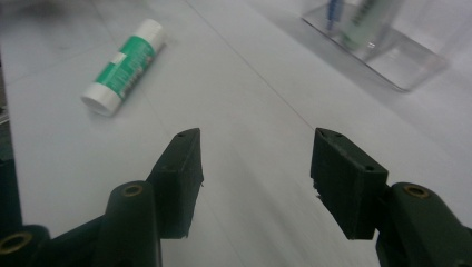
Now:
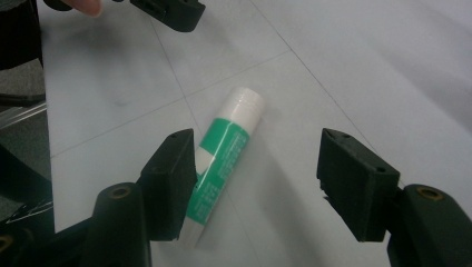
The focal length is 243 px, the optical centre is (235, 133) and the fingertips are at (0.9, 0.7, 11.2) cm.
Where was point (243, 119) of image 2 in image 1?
[148, 37]
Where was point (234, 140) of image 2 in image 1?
[141, 47]
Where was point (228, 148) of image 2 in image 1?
[136, 51]
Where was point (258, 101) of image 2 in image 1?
[161, 29]
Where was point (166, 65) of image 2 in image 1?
[100, 23]
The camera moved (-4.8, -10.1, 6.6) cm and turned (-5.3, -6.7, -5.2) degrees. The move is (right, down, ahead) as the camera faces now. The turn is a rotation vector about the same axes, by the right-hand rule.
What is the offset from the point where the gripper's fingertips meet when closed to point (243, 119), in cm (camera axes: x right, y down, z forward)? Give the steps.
In image 1: (148, 37)
Lens distortion: small
With the camera's turn undone = (148, 37) rotated by (5.3, 6.7, 5.2) degrees = (186, 7)
Disparity in y = 7 − 119 = -112 px
Pixels from centre = 7 − 133 = -126 px
Depth = (focal length × move down − pixels from centre × move ahead) ÷ disparity = (243 × (-10.1) − (-126) × 6.6) ÷ (-112) = (-2454.3 − (-831.6)) ÷ (-112) = -1622.7 ÷ (-112) = 14.5 cm
Right of the camera = (x − centre x) × depth ÷ focal length = (243 − 235) × 14.5 ÷ 243 = 0.5 cm
Down from the camera = (y − centre y) × depth ÷ focal length = (119 − 133) × 14.5 ÷ 243 = -0.8 cm
From the fingertips = (right, down, depth) − fingertips = (0.5, -0.8, 14.5) − (0.9, 0.7, 11.2) = (-0.4, -1.5, 3.3) cm
If I closed now, would that point be between the fingertips? no
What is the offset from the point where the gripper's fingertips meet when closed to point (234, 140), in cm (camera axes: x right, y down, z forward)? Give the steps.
In image 1: (141, 47)
Lens distortion: small
With the camera's turn undone = (141, 47) rotated by (5.3, 6.7, 5.2) degrees = (178, 17)
Disparity in y = 17 − 140 = -123 px
Pixels from centre = 17 − 133 = -116 px
Depth = (focal length × move down − pixels from centre × move ahead) ÷ disparity = (243 × (-10.1) − (-116) × 6.6) ÷ (-123) = (-2454.3 − (-765.6)) ÷ (-123) = -1688.7 ÷ (-123) = 13.7 cm
Right of the camera = (x − centre x) × depth ÷ focal length = (234 − 235) × 13.7 ÷ 243 = -0.1 cm
Down from the camera = (y − centre y) × depth ÷ focal length = (140 − 133) × 13.7 ÷ 243 = 0.4 cm
From the fingertips = (right, down, depth) − fingertips = (-0.1, 0.4, 13.7) − (0.9, 0.7, 11.2) = (-1.0, -0.3, 2.5) cm
If I closed now, would that point be between the fingertips? no
